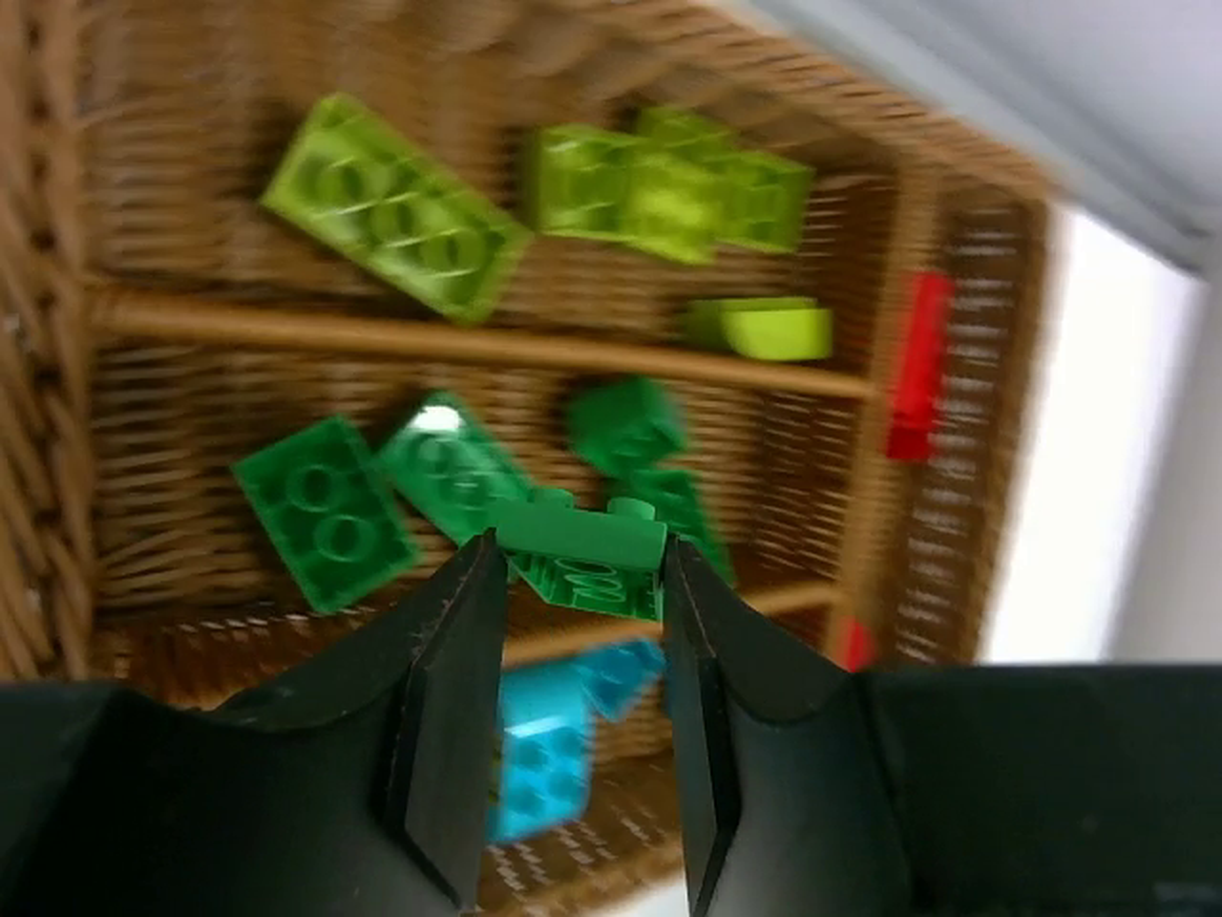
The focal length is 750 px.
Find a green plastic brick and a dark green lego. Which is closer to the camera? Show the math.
Green plastic brick: pixel (316, 491), depth ≈ 20.6 cm
Dark green lego: pixel (443, 459), depth ≈ 23.4 cm
Comparison: 20.6 < 23.4
Closer to the camera: green plastic brick
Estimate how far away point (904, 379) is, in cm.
33.4
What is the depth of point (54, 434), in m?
0.144
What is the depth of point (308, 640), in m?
0.209
